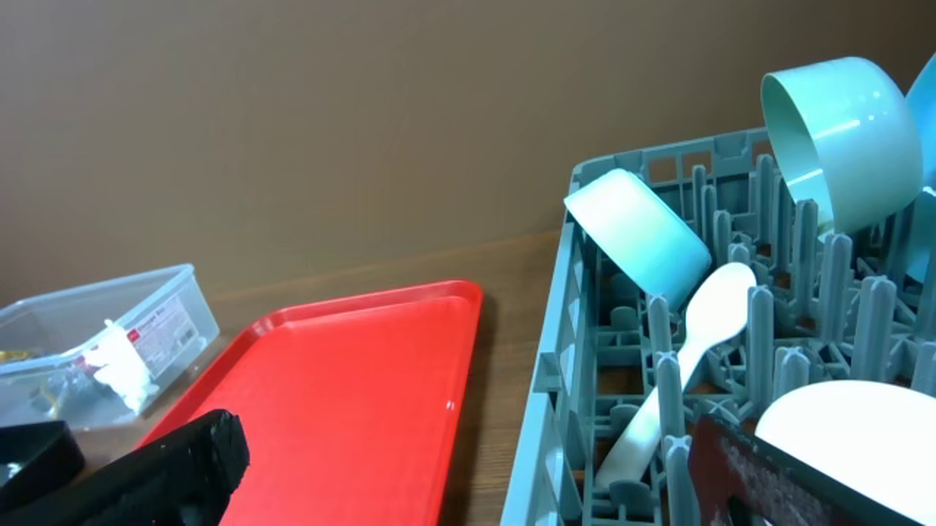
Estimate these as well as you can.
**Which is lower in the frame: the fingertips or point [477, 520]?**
Point [477, 520].

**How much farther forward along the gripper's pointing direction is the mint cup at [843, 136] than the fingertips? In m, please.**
About 0.190m.

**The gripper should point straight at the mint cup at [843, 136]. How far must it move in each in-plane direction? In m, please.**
Right: 0.205m, up: 0.027m.

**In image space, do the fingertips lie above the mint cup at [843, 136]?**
No.

